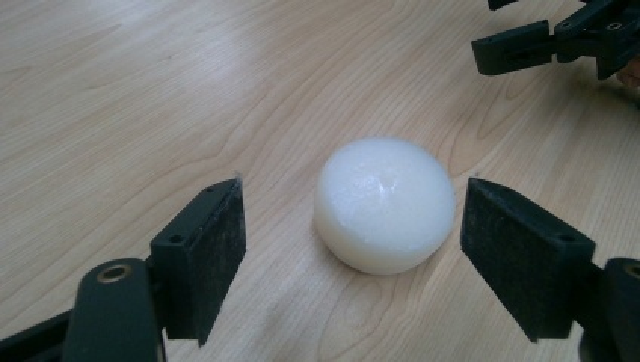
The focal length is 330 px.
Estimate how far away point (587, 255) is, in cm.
6.5
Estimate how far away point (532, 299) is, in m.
0.07
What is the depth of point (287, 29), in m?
0.27
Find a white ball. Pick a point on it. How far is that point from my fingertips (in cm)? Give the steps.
Where the fingertips would meet: at (348, 202), depth ≈ 11.4 cm
White ball: at (385, 196), depth ≈ 14.3 cm
Ahead = object depth - fingertip depth = 14.3 - 11.4 = 2.9 cm
Right of the fingertips ≈ 1.9 cm
Down from the fingertips ≈ -0.1 cm
Distance = √(ahead² + right² + down²) = √(2.9² + 1.9² + (-0.1)²) = 3.5 cm
